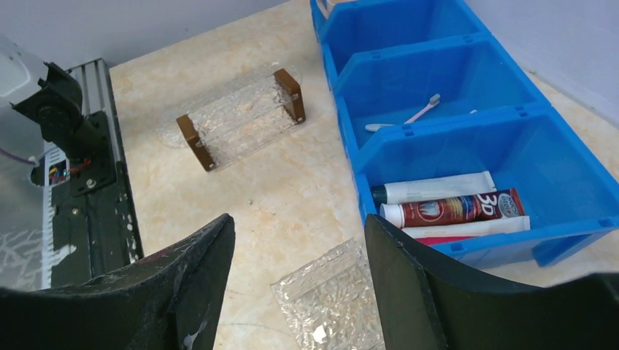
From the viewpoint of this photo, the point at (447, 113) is 20 in away.
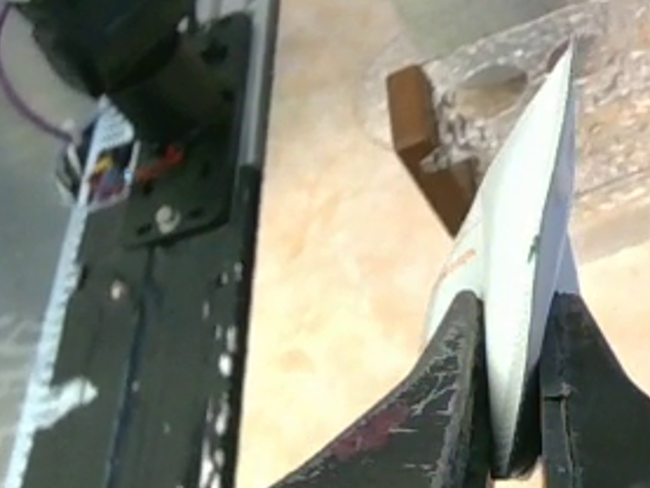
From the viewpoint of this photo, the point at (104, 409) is 23 in away.
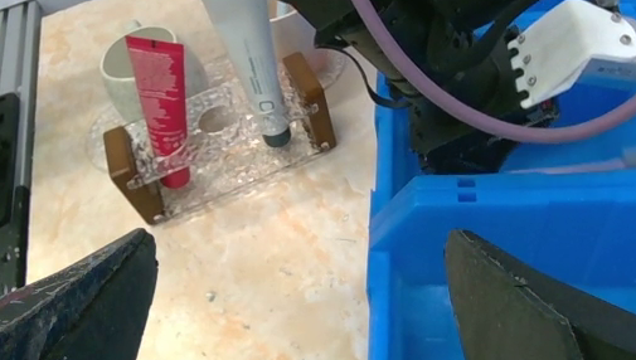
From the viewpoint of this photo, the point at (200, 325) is 17 in away.
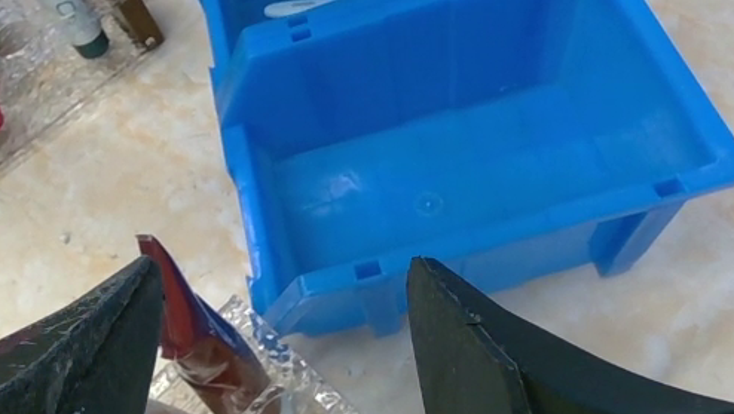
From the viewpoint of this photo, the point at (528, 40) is 16 in away.
